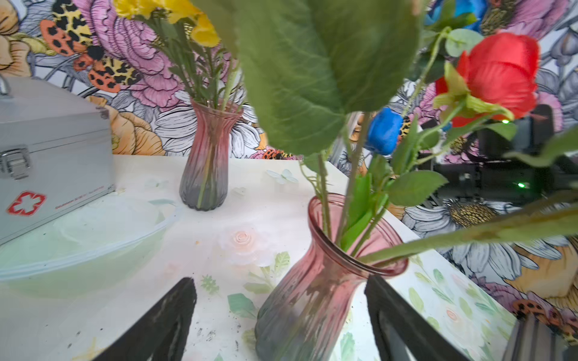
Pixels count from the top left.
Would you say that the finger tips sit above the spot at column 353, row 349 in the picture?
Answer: yes
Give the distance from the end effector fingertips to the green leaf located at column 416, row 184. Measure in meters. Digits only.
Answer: 0.152
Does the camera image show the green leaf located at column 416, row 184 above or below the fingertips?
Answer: above
